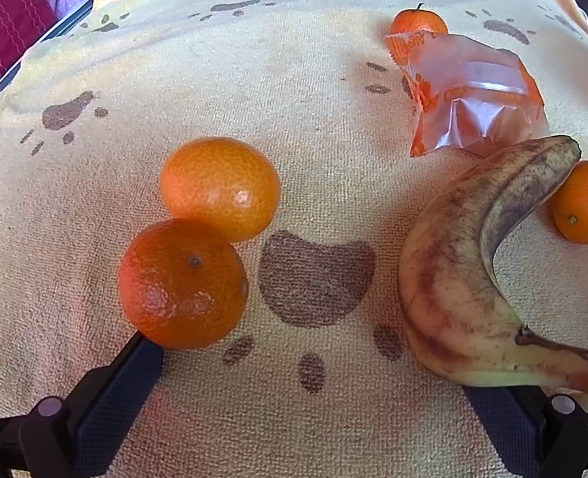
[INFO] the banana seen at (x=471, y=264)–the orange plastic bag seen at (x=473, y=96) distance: 3 inches.
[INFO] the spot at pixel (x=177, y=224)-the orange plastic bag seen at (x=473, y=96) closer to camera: The spot at pixel (x=177, y=224).
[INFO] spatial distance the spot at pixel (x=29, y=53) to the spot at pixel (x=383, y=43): 13 inches.
